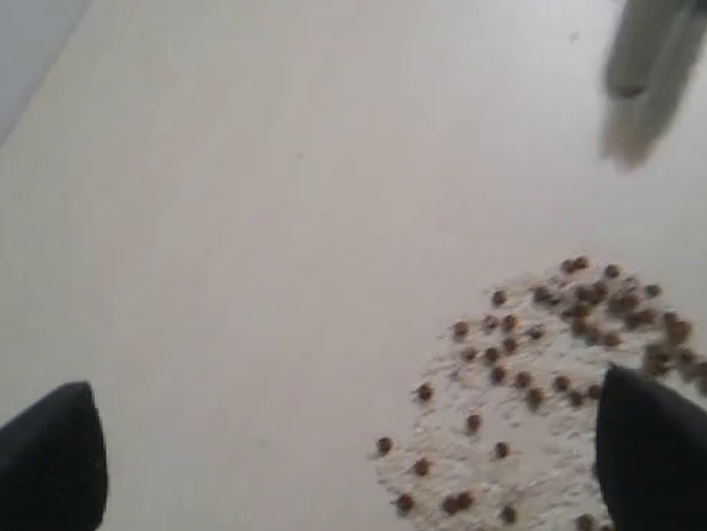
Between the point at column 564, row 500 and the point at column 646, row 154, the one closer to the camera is the point at column 564, row 500.
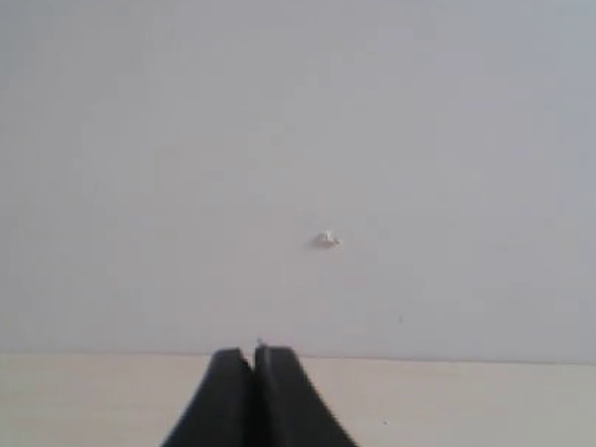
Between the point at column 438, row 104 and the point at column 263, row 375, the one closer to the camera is the point at column 263, row 375.
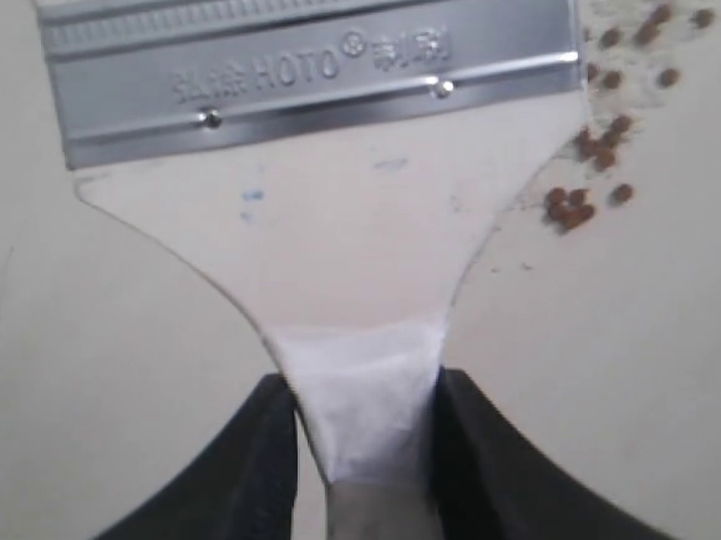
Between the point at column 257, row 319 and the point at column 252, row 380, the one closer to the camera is the point at column 257, row 319.
